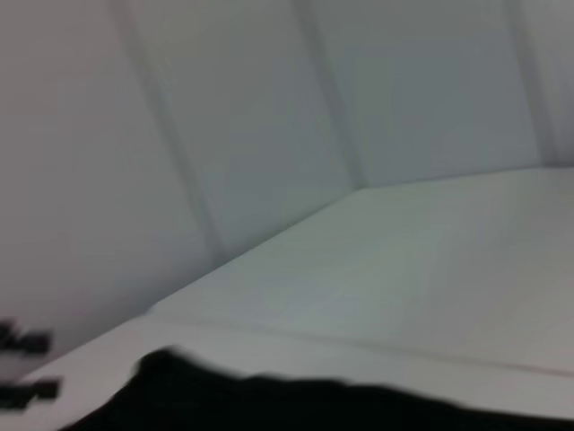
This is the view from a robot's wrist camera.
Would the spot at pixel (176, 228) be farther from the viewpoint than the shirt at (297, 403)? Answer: yes
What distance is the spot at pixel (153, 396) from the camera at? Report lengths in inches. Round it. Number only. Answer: 20
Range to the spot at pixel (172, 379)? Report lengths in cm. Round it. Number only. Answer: 54
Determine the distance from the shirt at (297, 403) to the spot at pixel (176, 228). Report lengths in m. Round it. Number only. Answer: 0.52
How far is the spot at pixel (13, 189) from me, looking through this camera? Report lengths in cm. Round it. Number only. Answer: 76
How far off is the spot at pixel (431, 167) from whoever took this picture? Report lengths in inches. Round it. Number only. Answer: 42
